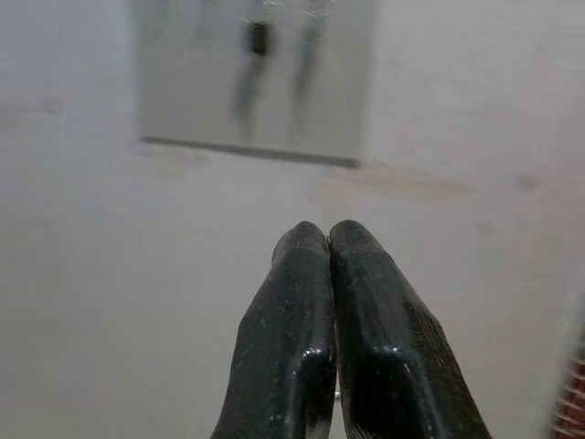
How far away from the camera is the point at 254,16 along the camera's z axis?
1.353 feet

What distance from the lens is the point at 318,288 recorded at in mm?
67

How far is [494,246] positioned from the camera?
426 mm

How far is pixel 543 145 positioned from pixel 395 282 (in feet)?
1.339

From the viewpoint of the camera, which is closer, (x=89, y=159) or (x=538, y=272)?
(x=538, y=272)

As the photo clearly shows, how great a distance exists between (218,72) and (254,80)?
48mm

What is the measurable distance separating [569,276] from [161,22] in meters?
0.560

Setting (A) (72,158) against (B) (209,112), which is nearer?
(B) (209,112)

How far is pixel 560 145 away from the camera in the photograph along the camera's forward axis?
1.251 ft

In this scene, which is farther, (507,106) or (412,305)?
(507,106)

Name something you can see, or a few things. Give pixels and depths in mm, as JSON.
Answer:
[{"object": "panel", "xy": [256, 83], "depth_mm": 435}]

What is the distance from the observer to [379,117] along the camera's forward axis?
0.414m

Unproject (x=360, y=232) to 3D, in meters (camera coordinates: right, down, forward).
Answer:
(0.016, 0.004, 0.086)

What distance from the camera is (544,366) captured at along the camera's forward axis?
454 mm

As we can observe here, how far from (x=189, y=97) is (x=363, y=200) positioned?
0.826 ft

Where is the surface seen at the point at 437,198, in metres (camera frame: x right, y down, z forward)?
(0.165, -0.022, 0.426)

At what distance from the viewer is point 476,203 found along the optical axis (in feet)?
1.369

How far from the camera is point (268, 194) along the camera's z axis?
478 mm
